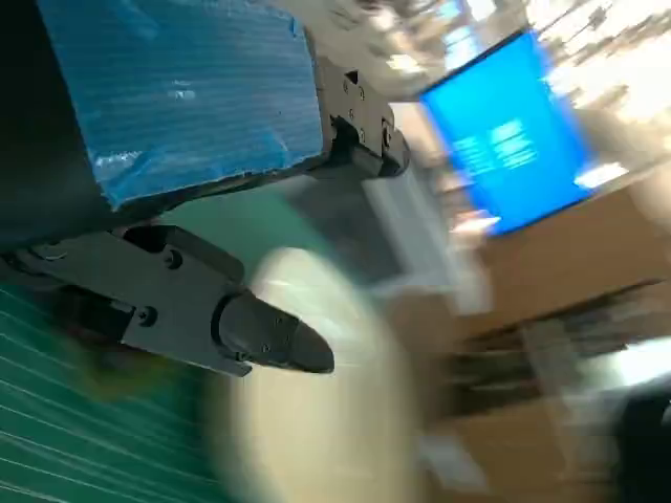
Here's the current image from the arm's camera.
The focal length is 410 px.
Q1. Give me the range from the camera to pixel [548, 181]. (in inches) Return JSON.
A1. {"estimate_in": 49.2}

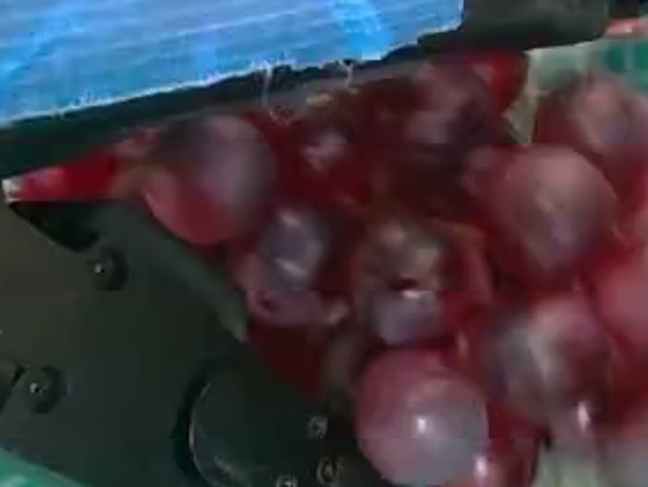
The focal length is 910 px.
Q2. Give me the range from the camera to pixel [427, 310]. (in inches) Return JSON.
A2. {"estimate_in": 4.5}

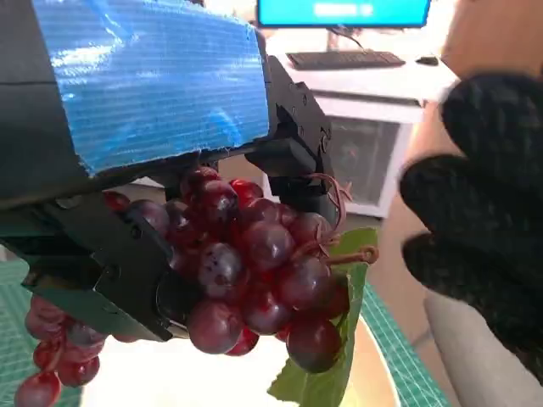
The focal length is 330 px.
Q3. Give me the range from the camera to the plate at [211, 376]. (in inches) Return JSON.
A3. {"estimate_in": 11.9}

